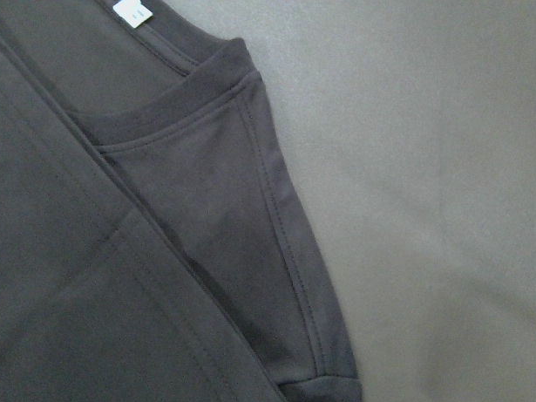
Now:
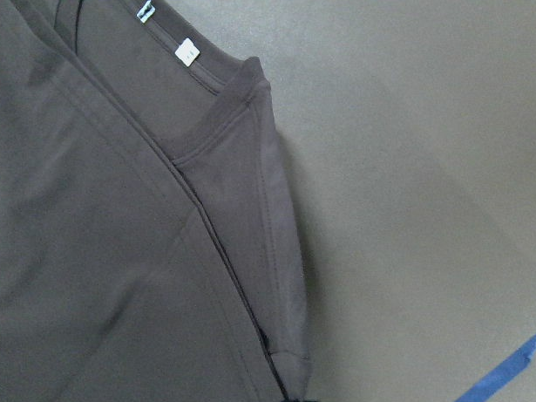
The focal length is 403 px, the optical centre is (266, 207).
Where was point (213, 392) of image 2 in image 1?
out of view
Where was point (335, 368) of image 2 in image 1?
out of view
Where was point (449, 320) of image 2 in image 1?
out of view
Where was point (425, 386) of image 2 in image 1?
out of view
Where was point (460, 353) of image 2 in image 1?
out of view
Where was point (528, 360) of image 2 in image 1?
out of view
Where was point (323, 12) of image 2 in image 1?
out of view
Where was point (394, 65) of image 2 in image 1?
out of view
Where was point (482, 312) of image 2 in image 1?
out of view
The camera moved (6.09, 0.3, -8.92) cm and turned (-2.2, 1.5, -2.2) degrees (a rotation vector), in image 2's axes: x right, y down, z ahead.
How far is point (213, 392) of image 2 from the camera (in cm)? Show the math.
Same point in image 1: out of view, so can't triangulate
Depth by eye ~ 24.2 cm
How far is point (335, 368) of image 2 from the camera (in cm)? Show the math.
Same point in image 1: out of view, so can't triangulate
Depth by eye ~ 23.8 cm
